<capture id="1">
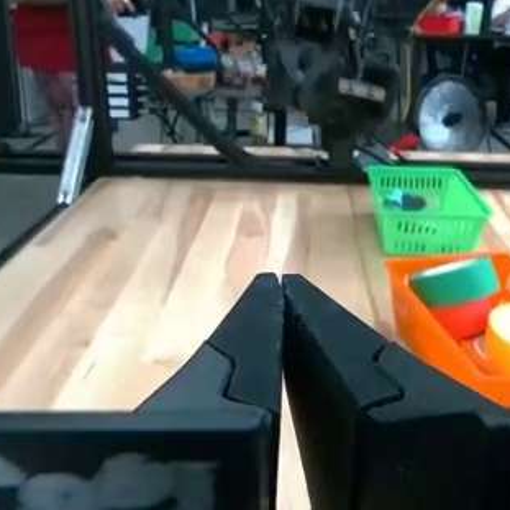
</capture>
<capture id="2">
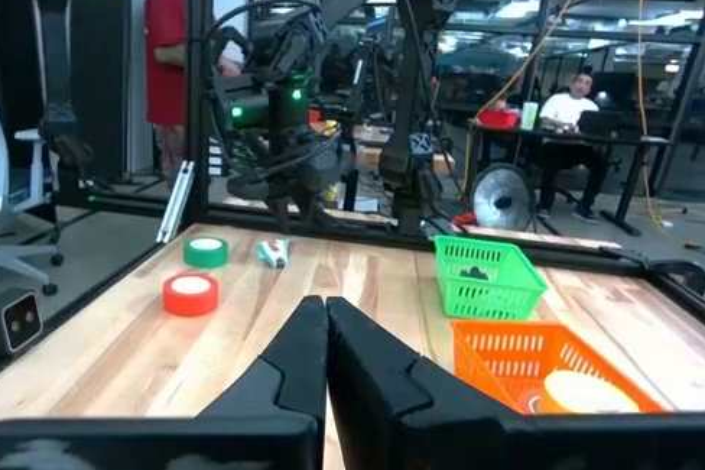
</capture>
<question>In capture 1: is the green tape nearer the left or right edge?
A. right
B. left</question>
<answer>A</answer>
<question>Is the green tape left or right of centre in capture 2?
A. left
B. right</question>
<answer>A</answer>
